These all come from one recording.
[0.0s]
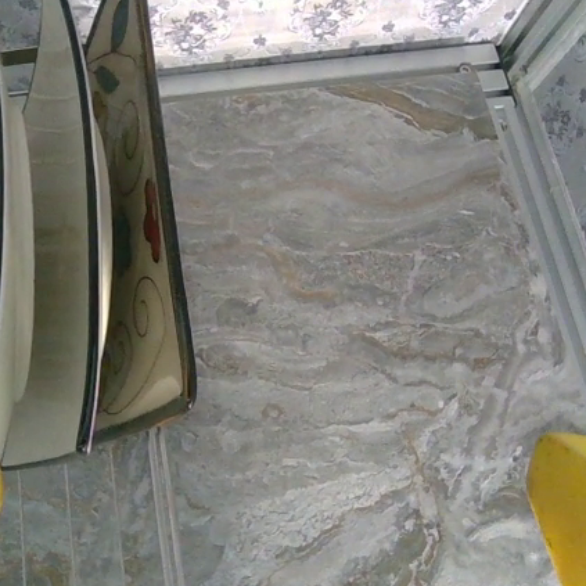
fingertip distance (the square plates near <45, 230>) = 0.16 m.
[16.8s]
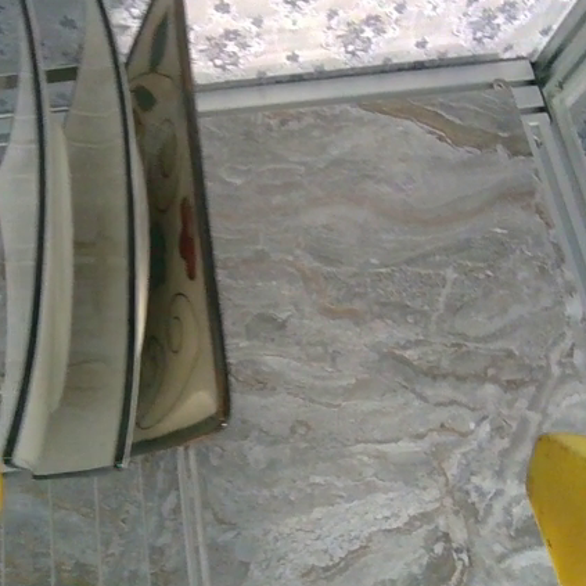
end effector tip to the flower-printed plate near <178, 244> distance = 0.17 m.
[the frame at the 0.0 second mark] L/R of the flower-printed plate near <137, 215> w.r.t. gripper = Left.
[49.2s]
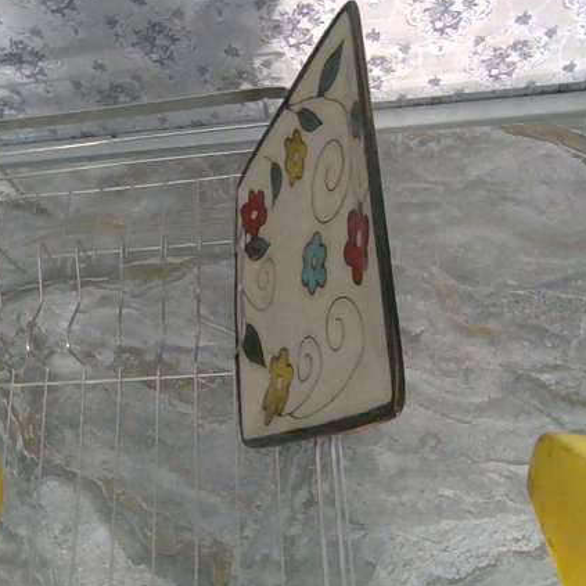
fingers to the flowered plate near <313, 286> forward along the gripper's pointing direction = 0.20 m.
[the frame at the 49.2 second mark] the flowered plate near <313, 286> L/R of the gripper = Right.
